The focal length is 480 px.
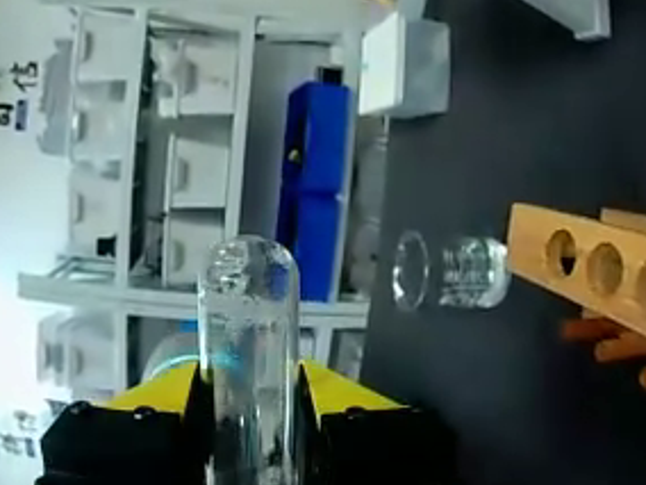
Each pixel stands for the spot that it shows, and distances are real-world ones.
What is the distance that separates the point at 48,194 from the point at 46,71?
0.63 metres

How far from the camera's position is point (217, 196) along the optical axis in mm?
1805

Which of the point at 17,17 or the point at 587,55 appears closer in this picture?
the point at 587,55

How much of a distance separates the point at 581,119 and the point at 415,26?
24.6cm

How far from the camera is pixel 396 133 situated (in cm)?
64.7

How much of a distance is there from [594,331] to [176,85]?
167.6 cm

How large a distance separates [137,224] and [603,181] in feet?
6.51

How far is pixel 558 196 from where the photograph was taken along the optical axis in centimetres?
31.6

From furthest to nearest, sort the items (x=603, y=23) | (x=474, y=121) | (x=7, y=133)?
1. (x=7, y=133)
2. (x=474, y=121)
3. (x=603, y=23)

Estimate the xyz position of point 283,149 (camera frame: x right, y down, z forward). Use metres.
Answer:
(-0.194, -0.459, 2.332)

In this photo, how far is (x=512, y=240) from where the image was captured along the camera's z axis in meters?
0.24

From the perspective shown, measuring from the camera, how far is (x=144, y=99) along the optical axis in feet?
5.99

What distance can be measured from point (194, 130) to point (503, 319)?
165.1 centimetres

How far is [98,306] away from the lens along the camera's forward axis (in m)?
1.75

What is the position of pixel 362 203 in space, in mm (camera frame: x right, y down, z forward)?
(182, -174, 2184)

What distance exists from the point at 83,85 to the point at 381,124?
132.4cm

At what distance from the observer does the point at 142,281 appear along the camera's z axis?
6.238 ft

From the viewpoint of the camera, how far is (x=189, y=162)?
1.73 m

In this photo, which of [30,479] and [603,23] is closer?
[603,23]

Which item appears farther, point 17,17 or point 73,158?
point 17,17

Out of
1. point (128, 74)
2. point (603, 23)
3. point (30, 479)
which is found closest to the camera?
point (603, 23)

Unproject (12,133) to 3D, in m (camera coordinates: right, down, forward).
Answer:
(-1.556, -0.528, 2.010)

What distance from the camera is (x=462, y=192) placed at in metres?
0.46
